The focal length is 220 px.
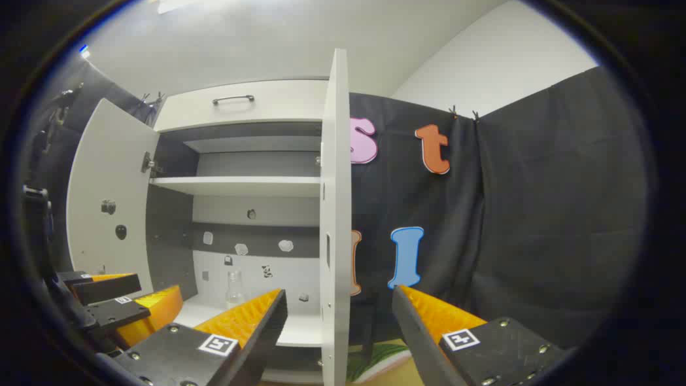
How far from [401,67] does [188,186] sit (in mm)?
2203

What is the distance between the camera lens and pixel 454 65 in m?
1.206

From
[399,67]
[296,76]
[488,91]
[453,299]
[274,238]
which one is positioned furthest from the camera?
[399,67]

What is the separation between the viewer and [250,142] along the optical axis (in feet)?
1.882

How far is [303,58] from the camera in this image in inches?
61.92

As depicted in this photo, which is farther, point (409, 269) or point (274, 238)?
point (409, 269)

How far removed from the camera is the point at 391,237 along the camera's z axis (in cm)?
80.8

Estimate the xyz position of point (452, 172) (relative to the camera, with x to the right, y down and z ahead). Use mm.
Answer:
(518, -116, 897)

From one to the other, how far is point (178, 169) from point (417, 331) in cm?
74.4

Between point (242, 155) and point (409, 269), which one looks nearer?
point (242, 155)

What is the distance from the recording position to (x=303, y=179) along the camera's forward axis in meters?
0.422

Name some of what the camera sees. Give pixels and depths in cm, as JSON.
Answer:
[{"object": "bottle", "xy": [235, 288], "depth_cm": 52.2}]

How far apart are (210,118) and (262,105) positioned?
14.2 cm

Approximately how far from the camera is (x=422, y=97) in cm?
165.1

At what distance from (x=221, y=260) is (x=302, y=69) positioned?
202.1cm

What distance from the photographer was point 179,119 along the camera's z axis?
413 mm

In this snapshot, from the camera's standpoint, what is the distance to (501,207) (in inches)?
29.42

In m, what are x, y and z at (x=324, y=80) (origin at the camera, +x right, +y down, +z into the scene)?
(-0.048, -0.359, 0.508)
